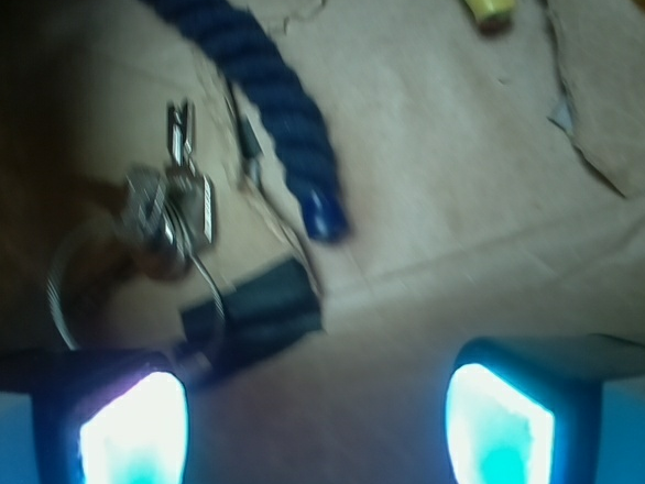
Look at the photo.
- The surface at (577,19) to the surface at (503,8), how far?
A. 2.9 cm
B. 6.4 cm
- A
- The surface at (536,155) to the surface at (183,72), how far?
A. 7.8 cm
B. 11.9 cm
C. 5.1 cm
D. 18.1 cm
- B
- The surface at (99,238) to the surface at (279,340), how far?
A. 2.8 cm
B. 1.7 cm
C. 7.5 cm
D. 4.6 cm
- C
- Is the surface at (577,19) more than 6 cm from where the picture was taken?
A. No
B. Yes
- B
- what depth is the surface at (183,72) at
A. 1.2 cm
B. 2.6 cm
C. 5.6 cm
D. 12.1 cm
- D
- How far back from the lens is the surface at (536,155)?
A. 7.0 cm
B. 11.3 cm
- B
